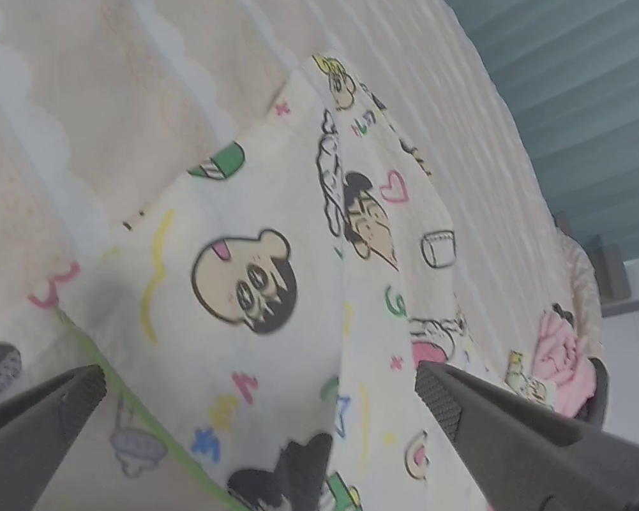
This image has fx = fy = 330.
What distance separates the point at column 73, row 411 from the camera?
1) 2.8 inches
2) 4.4 inches

1)

What distance separates the point at column 239, row 173 from the camera?
1) 24.4 inches
2) 11.6 inches
3) 5.5 inches
4) 2.6 inches

3)

What distance separates the point at column 371, row 184 from the camera?
1) 29.8 inches
2) 12.7 inches
3) 19.4 inches
4) 8.2 inches

4)

What distance separates the point at column 161, row 261 from the camera?
1) 7.3 inches
2) 12.8 inches
3) 4.1 inches
4) 22.5 inches

3)

What distance separates the point at column 544, row 302 from the camera?
1) 24.9 inches
2) 101.8 inches
3) 50.4 inches

1)

